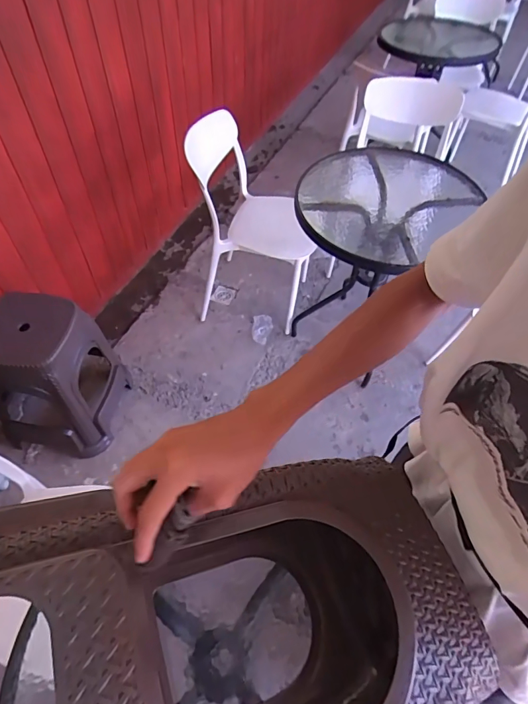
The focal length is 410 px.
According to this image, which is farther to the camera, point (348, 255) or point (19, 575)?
point (348, 255)

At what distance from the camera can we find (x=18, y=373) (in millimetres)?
1166

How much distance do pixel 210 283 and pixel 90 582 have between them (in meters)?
1.450

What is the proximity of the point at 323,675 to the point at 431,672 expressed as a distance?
281 millimetres

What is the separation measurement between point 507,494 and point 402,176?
48.08 inches

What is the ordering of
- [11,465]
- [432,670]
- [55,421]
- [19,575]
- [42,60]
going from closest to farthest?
[19,575] < [432,670] < [11,465] < [42,60] < [55,421]

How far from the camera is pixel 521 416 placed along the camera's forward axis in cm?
35.0

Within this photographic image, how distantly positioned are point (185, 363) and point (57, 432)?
0.569 metres

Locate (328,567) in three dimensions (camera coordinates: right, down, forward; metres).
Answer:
(0.104, 0.350, 0.676)

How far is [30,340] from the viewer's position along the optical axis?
1187 mm

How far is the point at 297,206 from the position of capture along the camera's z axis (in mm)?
1334

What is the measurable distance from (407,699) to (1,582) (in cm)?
35.6

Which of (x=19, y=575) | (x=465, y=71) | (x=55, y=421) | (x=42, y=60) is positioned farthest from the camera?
(x=465, y=71)

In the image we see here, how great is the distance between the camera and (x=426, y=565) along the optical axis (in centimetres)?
43.3

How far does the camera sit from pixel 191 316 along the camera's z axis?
1991 mm

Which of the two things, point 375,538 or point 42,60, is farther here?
point 42,60

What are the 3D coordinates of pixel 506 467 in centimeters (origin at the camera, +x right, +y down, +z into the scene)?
(23.4, 11.1, 40.4)

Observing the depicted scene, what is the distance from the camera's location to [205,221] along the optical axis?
7.931 feet

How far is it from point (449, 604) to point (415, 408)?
132.0 centimetres

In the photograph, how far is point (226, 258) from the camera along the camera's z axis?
2.125m

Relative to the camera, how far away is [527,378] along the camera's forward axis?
0.344 meters

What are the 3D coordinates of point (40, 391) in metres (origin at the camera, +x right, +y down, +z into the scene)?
(-0.680, 0.117, 1.241)

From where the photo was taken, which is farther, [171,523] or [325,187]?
[325,187]
